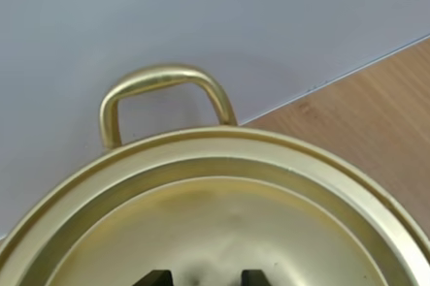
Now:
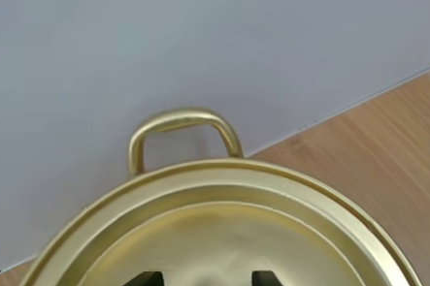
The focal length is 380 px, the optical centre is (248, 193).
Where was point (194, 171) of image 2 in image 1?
[182, 141]
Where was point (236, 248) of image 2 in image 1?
[231, 230]
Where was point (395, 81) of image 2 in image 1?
[413, 36]
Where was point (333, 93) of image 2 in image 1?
[343, 50]
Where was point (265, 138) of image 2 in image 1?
[267, 103]
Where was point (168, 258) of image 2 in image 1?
[154, 243]
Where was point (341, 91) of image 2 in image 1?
[352, 47]
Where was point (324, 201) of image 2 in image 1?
[333, 174]
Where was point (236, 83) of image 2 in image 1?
[230, 39]
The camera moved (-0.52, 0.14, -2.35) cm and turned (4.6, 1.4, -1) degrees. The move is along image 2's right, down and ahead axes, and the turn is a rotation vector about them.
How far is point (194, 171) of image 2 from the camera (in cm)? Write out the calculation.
Same point in image 1: (182, 141)
Lens distortion: small
Without the rotation = (182, 141) rotated by (-4.6, -1.4, 1) degrees = (174, 170)
Shift in x = 174 - 194 = -20 px
Pixels from centre = 174 - 248 = -74 px
Depth = (focal length * move right - pixels from centre * move ahead) / shift = (380 * (-0.52) - (-74) * (-2.35)) / (-20) = (-197.6 - 173.9) / (-20) = -371.5 / (-20) = 18.6 cm
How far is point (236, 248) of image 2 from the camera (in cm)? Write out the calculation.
Same point in image 1: (231, 230)
Lens distortion: small
Without the rotation = (231, 230) rotated by (-4.6, -1.4, 1) degrees = (221, 261)
Shift in x = 221 - 236 = -15 px
Pixels from centre = 221 - 248 = -27 px
Depth = (focal length * move right - pixels from centre * move ahead) / shift = (380 * (-0.52) - (-27) * (-2.35)) / (-15) = (-197.6 - 63.45) / (-15) = -261.05 / (-15) = 17.4 cm
